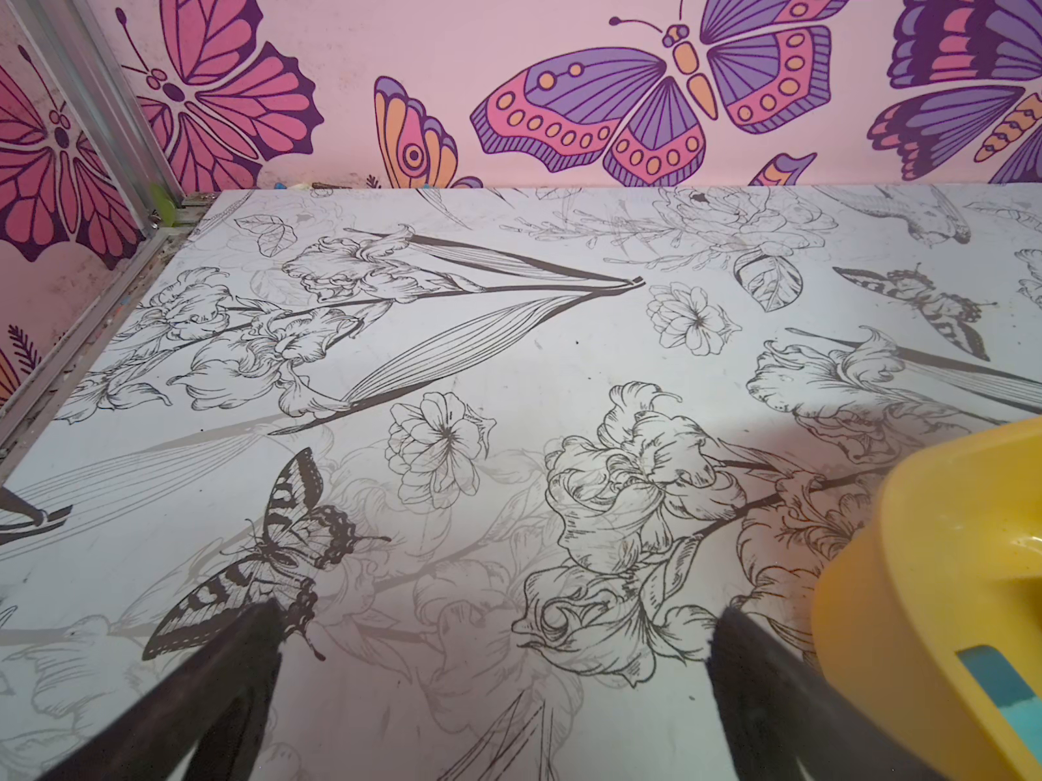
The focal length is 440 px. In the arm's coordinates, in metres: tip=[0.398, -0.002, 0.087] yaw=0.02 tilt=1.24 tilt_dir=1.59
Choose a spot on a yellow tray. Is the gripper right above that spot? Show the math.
Yellow tray: at (997, 554)
Where the gripper would land: (506, 710)
Offset right in the picture ≈ 0.205 m
Offset up in the picture ≈ 0.048 m
Picture right, in the arm's axes = (cos(yaw), sin(yaw)) = (cos(0.02), sin(0.02)) = (1.000, 0.020)
Picture up, in the arm's axes = (-sin(yaw), cos(yaw)) = (-0.020, 1.000)
Move = offset right * picture right + offset up * picture up = 0.205 * (1.000, 0.020) + 0.048 * (-0.020, 1.000) = (0.204, 0.052) m
Target = tip + move = (0.398, -0.002) + (0.204, 0.052) = (0.602, 0.050) m
Length of the move = sqrt(0.204^2 + 0.052^2) = 0.211 m
Lined up (within 0.02 m)? 0.211 >= 0.02, so no
